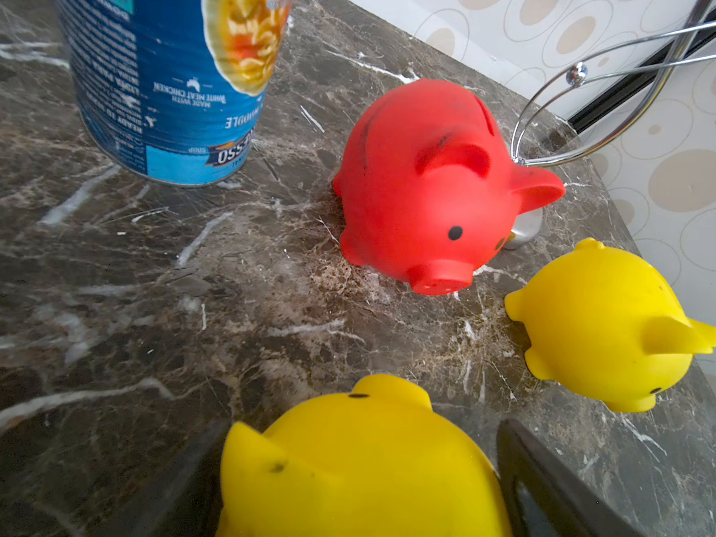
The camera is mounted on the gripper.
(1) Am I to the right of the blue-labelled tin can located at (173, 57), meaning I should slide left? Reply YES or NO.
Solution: YES
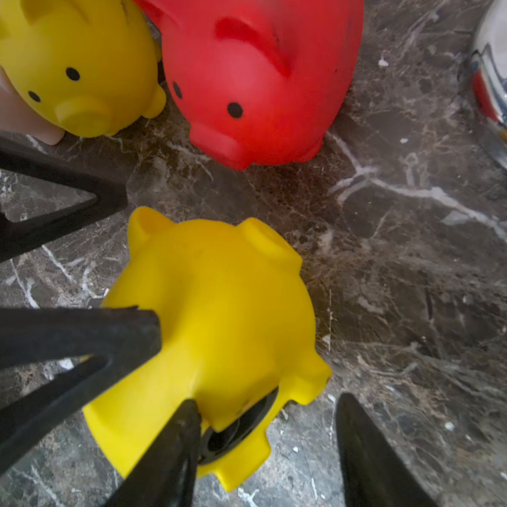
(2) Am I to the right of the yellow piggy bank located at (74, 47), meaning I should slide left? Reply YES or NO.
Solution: YES
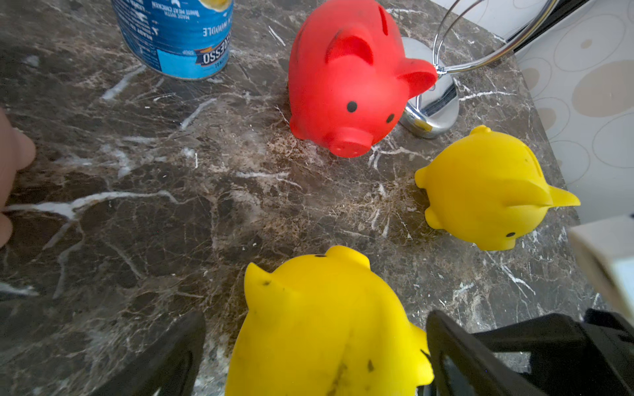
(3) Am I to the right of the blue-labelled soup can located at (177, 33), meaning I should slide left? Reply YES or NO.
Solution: YES
